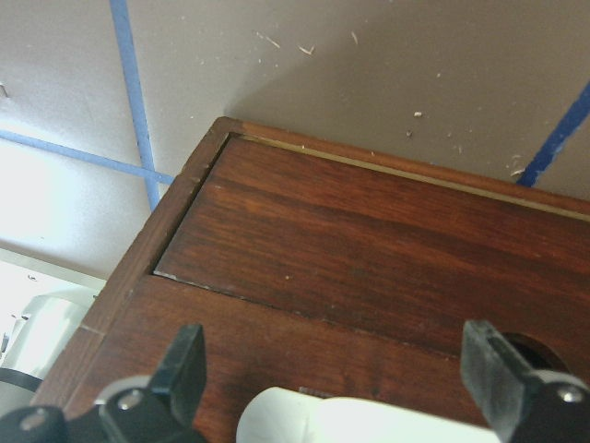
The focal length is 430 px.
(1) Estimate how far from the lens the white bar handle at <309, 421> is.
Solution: approx. 15.4 cm
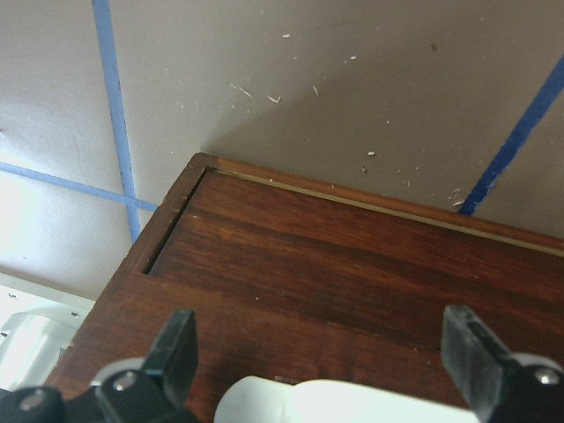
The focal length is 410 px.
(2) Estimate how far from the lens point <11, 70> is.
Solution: approx. 27.1 cm
